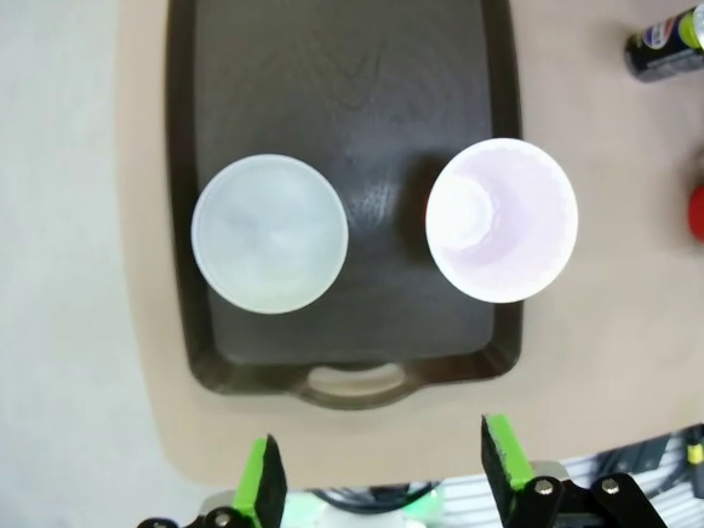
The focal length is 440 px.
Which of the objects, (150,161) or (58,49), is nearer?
(150,161)

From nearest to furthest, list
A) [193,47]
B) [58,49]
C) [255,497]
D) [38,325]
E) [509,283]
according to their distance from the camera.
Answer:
[255,497] < [509,283] < [193,47] < [58,49] < [38,325]

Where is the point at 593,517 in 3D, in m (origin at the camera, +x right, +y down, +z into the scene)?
(0.056, 0.059, 0.079)

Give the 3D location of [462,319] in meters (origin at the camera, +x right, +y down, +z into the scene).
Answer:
(0.096, 0.048, 0.373)

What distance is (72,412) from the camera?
127.1 centimetres

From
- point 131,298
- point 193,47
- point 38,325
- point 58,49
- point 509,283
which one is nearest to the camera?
point 509,283

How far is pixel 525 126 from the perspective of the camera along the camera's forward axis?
0.348 m

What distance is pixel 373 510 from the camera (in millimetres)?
520

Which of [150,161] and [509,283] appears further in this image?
[150,161]

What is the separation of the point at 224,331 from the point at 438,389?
19.9 centimetres

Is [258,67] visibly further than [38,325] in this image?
No

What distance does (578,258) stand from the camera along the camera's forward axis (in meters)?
0.368

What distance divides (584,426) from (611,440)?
0.049m

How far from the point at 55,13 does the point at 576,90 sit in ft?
5.080

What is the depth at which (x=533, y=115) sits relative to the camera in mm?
347

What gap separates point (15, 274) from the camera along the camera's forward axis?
1.191 metres

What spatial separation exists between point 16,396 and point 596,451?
179.3 centimetres

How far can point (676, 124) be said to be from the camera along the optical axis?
34.6 centimetres

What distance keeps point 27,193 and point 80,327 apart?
48.0 centimetres

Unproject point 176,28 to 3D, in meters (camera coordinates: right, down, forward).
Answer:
(-0.149, -0.200, 0.315)

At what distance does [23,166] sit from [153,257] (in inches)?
48.45

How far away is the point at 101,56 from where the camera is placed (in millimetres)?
1086

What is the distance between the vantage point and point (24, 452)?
51.47 inches
